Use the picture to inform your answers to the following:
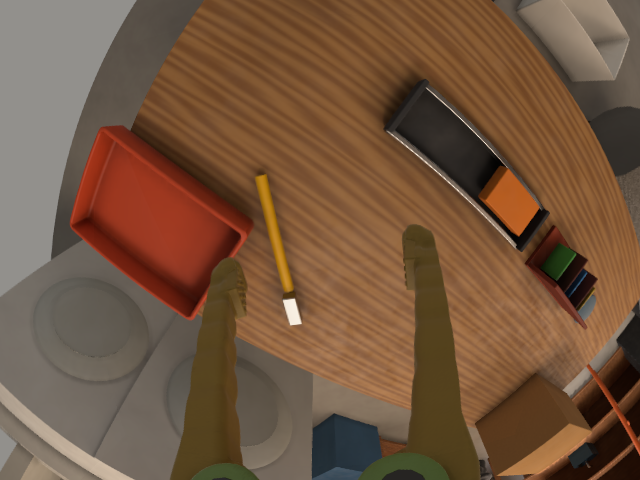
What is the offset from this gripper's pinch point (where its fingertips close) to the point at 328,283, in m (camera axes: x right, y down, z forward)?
(0.011, 0.053, 0.252)

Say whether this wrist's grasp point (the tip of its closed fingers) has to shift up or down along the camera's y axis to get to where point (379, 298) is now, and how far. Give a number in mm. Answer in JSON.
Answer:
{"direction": "down", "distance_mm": 79}

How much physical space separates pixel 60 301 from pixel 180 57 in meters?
0.994

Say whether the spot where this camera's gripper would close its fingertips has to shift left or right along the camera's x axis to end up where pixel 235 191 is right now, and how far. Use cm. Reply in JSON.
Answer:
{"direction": "left", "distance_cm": 11.5}

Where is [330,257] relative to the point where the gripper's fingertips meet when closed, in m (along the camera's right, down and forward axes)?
(0.014, 0.013, 0.236)

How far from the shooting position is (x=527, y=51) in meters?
0.287

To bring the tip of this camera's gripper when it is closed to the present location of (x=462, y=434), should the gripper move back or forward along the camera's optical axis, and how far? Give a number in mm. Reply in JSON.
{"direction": "back", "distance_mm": 128}

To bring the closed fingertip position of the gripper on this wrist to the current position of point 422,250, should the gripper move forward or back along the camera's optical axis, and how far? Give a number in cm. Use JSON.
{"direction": "back", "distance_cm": 3.8}

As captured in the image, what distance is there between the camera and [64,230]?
1211 millimetres

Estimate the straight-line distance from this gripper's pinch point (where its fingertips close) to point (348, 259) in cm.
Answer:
24.1

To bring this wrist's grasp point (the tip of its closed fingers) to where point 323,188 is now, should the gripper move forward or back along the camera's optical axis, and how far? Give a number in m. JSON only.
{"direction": "forward", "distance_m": 0.199}

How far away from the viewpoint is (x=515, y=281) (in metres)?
0.430

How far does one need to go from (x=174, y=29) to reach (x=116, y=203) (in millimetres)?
1023

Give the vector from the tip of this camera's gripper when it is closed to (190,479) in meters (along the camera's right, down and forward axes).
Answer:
(-0.030, 0.042, -0.129)

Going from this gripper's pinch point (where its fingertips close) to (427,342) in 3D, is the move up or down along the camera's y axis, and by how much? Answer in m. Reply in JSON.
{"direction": "down", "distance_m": 0.018}

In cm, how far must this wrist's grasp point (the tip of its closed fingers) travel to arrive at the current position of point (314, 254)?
23.4

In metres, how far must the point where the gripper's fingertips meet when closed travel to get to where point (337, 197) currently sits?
0.216

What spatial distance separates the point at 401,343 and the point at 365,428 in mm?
1708

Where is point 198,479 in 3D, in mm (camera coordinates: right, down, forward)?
(-26, 51, 42)

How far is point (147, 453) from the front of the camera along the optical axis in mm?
580
